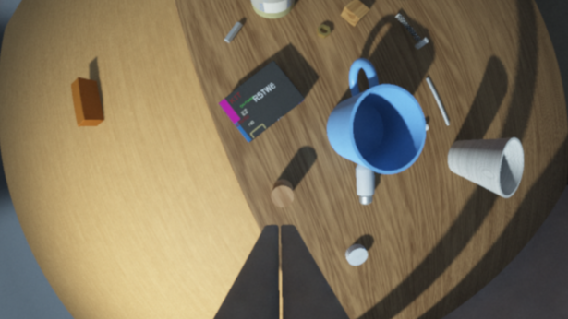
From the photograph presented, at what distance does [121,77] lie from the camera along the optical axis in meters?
1.145

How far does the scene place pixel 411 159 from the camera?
6.99 inches

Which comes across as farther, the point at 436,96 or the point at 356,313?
the point at 356,313

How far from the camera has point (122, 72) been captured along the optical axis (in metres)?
1.140

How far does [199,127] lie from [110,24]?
1284mm

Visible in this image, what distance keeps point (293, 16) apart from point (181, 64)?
1.183 meters

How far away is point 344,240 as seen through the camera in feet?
0.941

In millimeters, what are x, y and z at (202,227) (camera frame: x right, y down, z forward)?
(-532, 447, 1289)

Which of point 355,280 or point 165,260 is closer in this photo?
point 355,280

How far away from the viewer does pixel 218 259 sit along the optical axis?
4.342 ft

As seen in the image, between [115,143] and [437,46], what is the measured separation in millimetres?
1748

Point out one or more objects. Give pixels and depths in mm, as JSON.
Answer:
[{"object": "box", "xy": [261, 100], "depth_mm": 237}, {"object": "plug", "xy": [365, 184], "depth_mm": 252}, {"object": "cube", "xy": [355, 12], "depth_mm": 219}, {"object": "cap", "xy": [356, 254], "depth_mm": 276}, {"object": "cylinder", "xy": [282, 193], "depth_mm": 243}, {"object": "nut", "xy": [323, 28], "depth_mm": 242}]

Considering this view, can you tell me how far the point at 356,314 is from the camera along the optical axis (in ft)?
1.020

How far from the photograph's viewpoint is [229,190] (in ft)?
4.113

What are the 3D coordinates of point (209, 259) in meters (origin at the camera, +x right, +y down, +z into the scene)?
(-0.521, 0.703, 1.324)

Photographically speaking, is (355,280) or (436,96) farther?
(355,280)

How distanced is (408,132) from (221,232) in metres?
1.320

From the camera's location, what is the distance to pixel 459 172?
9.78 inches
